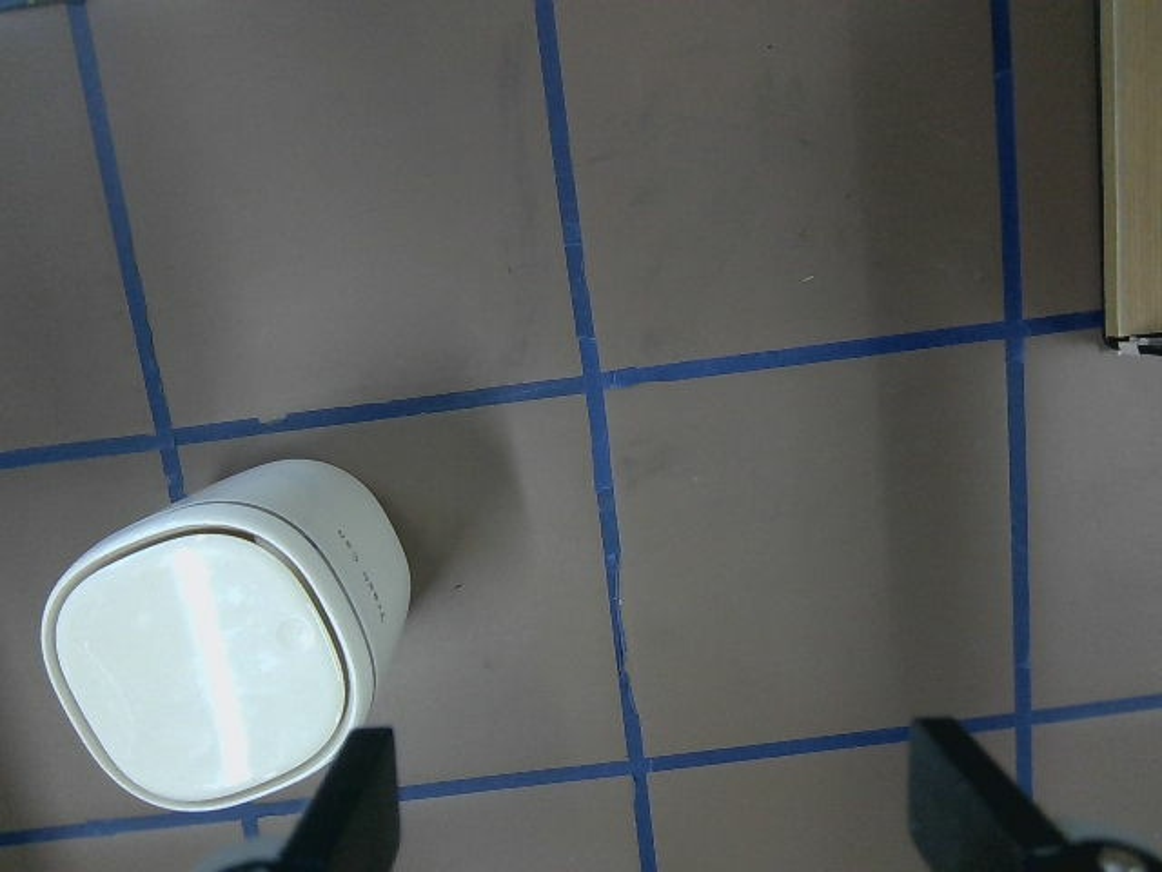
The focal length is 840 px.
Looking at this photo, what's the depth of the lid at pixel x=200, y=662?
about 14.0 inches

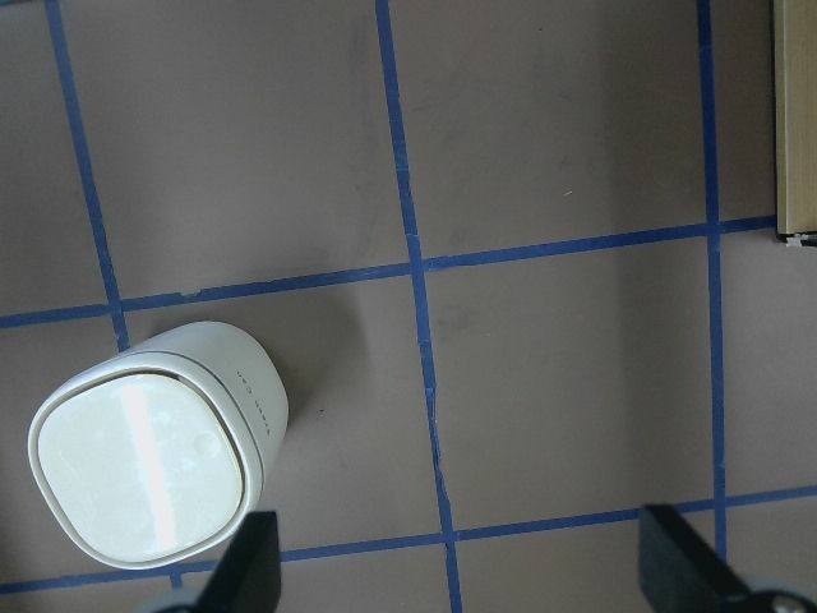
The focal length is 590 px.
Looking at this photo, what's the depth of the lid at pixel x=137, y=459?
about 13.9 inches

